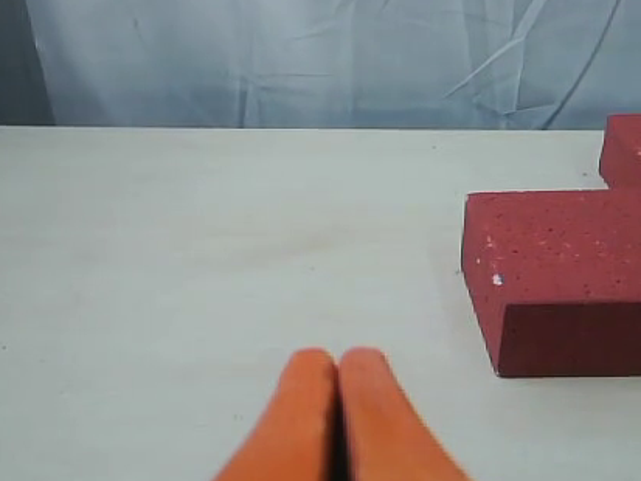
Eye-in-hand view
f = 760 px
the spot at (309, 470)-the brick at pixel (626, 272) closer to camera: The spot at (309, 470).
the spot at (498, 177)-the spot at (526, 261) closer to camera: The spot at (526, 261).
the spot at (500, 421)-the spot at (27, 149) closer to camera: The spot at (500, 421).
